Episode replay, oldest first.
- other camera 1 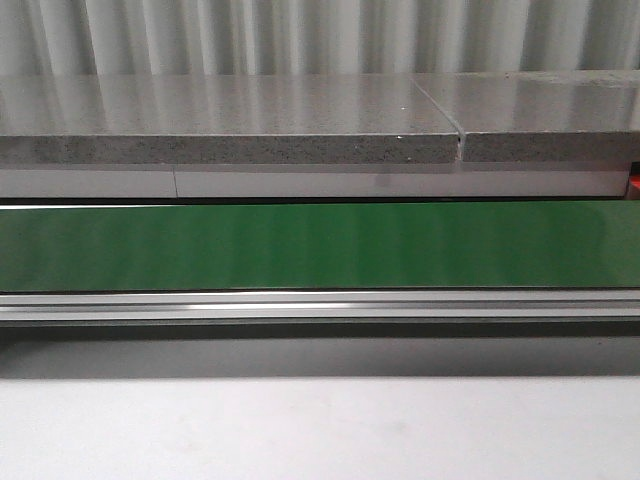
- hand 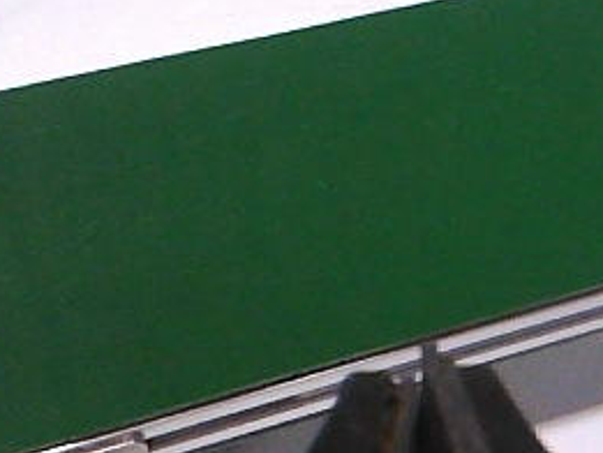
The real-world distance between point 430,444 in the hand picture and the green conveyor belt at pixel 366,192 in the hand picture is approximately 27.0 cm.
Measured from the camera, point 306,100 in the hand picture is 41.0 cm away.
